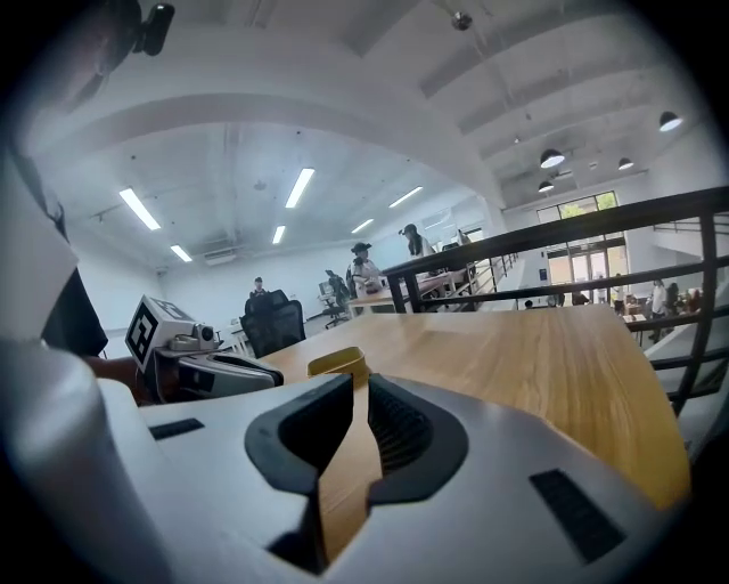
i need the depth for the spot at pixel (250, 361)
(Unit: cm) Round it.
The camera is 18 centimeters from the spot at pixel (250, 361).
Estimate how far from the lens the spot at pixel (269, 149) is. (Unit: cm) Round it.
I'd estimate 230 centimeters.
Estimate the camera's range to the spot at pixel (507, 354). (Unit: cm) Round it.
The spot at pixel (507, 354) sits about 31 centimeters away.
What's the camera's distance to the spot at pixel (499, 162)? (Unit: cm) Round it.
About 373 centimeters from the camera.
what depth is the spot at pixel (502, 245) at
(Unit: cm) Round it.
About 54 centimeters from the camera.
In this picture, how far from the camera is the spot at pixel (394, 299)? (Unit: cm) Round it.
Roughly 113 centimeters from the viewpoint.
